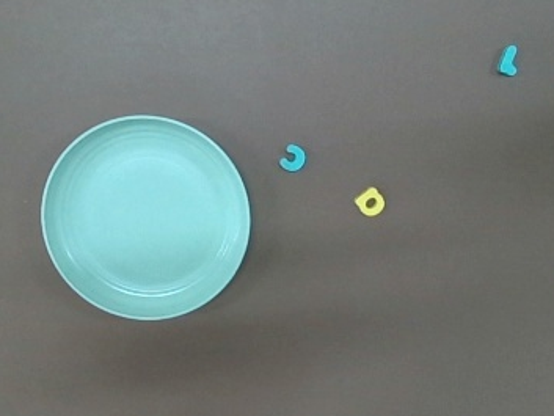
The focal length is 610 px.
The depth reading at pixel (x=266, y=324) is 625 mm.
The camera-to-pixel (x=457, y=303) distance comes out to 640 mm.
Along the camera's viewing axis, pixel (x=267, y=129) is 591 mm out.
